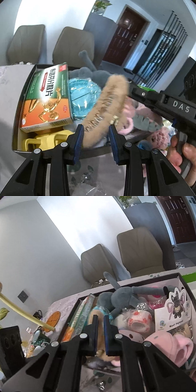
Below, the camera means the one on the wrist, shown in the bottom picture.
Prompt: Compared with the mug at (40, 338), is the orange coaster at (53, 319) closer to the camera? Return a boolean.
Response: False

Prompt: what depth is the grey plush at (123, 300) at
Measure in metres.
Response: Roughly 0.184 metres.

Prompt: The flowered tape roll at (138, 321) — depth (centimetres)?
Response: Roughly 13.1 centimetres.

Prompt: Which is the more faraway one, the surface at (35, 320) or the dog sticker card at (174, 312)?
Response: The surface at (35, 320).

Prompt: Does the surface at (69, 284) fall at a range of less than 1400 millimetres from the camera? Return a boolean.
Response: True

